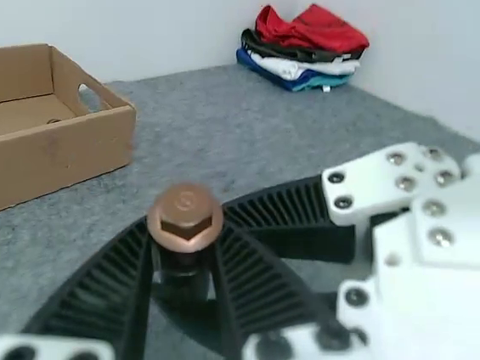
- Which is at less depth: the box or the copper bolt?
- The copper bolt.
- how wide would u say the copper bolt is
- Around 2 cm.
